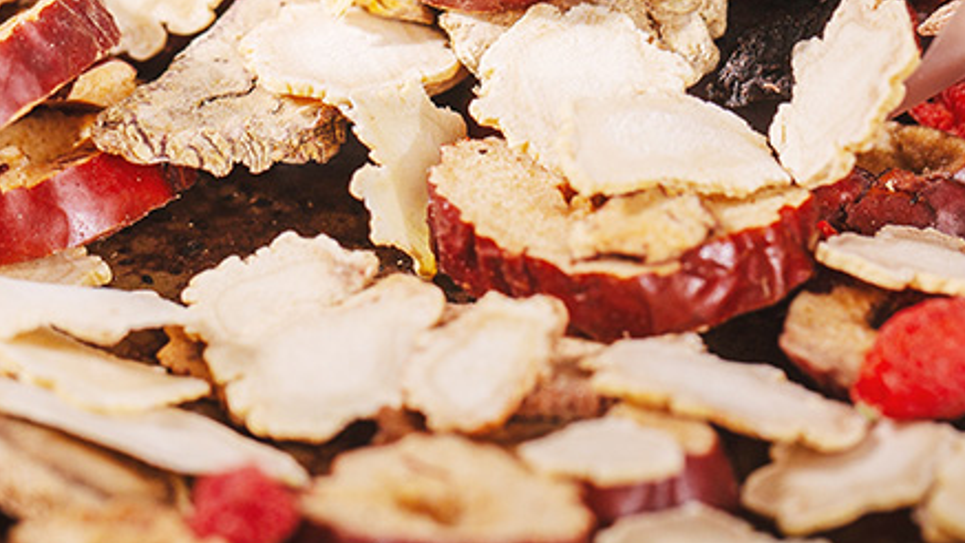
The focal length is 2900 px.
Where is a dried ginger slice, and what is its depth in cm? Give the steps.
Location: (725, 391)
Edge pixels: (597, 356), (864, 431)
Apparent size = sqrt((864 - 597)^2 + (431 - 356)^2) = 277 px
Physical size ≈ 1.8 cm
Distance from the camera = focal length * physical size / apparent size = 2900 * 1.8 / 277 = 18.8 cm
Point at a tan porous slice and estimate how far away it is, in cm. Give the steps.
Location: (614, 246)
Edge pixels: (433, 215), (809, 277)
Apparent size = sqrt((809 - 433)^2 + (277 - 215)^2) = 381 px
Physical size ≈ 2.6 cm
Distance from the camera = focal length * physical size / apparent size = 2900 * 2.6 / 381 = 19.8 cm
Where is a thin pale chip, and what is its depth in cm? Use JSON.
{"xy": [144, 431], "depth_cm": 18.6}
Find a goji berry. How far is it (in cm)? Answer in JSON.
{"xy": [946, 358], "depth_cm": 19.0}
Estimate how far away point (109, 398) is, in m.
0.188
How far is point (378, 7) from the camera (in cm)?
22.2
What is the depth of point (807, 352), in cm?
19.6
